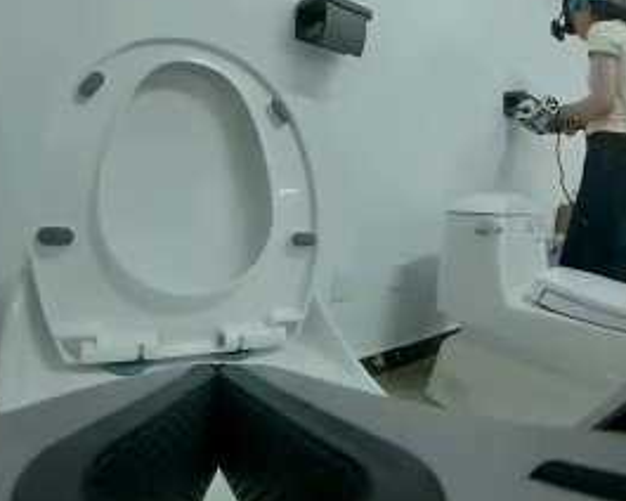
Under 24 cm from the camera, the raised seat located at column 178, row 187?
no
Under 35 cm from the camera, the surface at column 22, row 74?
no
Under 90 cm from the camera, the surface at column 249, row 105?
yes
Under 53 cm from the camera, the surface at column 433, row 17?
no
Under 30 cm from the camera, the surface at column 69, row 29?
no
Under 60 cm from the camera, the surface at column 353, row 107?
no
